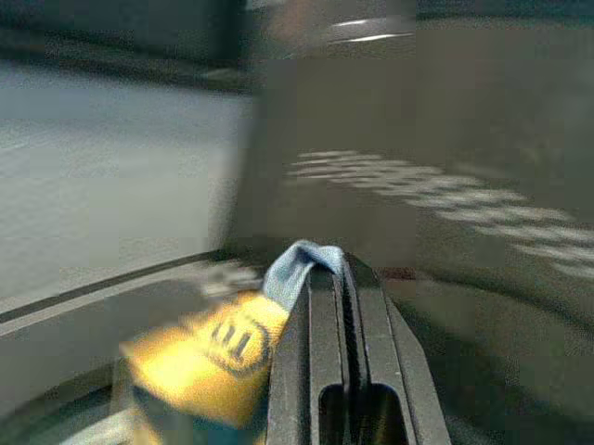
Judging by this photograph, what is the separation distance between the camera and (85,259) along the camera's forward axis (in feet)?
1.637

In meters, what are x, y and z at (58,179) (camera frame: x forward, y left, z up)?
(0.443, 0.282, 0.046)

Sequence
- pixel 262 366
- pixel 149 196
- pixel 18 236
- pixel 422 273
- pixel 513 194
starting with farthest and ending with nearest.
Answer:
pixel 149 196
pixel 18 236
pixel 422 273
pixel 513 194
pixel 262 366

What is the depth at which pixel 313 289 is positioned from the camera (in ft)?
0.289

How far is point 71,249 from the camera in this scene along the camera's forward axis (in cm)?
48.3

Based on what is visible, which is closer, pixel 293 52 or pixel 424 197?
pixel 424 197

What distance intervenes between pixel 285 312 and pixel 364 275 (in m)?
0.024

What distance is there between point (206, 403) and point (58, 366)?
0.288 metres

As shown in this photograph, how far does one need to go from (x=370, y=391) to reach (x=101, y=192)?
496mm

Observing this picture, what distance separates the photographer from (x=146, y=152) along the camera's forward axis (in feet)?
1.643

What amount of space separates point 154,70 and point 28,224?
23.6 cm

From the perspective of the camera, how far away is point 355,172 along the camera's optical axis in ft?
0.949

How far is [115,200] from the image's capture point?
19.59 inches

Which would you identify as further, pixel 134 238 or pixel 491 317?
pixel 134 238

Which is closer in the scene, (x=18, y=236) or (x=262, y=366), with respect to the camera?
(x=262, y=366)

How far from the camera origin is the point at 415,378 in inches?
2.62

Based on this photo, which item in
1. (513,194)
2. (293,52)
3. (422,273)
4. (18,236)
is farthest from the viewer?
(18,236)

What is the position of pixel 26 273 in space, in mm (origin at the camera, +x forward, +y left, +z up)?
(456, 330, -68)

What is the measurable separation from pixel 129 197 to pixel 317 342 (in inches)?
19.55

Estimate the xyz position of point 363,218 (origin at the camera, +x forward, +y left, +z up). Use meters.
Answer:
(0.289, -0.051, 0.000)

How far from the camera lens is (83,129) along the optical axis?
44.0cm

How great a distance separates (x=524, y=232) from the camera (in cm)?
21.5

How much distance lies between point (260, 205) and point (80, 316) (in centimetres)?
18.1
